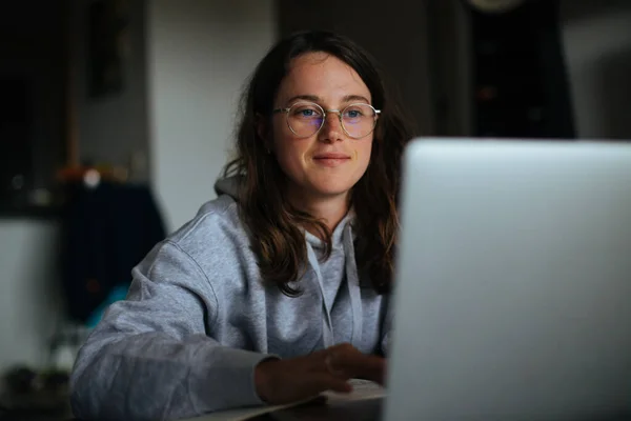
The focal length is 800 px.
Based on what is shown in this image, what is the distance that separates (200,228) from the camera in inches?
48.6

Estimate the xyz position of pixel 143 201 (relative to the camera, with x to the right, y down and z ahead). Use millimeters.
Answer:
(-795, -41, 3689)

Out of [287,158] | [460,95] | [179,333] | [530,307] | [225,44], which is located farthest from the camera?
[225,44]

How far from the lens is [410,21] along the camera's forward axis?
3.66 metres

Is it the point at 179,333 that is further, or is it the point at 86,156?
the point at 86,156

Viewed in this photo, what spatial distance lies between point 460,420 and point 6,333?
145 inches

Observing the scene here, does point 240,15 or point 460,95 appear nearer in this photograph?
point 460,95

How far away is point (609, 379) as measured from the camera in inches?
27.6

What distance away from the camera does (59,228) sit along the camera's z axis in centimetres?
405

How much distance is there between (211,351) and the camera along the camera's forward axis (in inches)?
36.6

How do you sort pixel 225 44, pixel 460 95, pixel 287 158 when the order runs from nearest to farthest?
1. pixel 287 158
2. pixel 460 95
3. pixel 225 44

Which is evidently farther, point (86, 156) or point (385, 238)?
point (86, 156)

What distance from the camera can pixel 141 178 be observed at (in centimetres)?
402

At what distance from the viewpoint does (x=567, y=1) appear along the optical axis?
3.21 m

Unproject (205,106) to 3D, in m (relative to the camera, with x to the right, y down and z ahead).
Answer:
(-0.57, -0.53, 4.11)

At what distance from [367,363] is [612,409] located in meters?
0.23

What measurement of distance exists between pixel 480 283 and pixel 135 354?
1.67 ft

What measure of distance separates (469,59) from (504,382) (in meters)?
2.84

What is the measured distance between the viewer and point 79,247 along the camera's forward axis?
369 centimetres

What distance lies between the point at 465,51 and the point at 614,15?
1.97ft

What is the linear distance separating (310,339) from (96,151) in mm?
3277

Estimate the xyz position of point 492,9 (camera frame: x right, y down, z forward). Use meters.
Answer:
(0.73, -0.83, 3.30)

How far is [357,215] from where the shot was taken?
56.4 inches
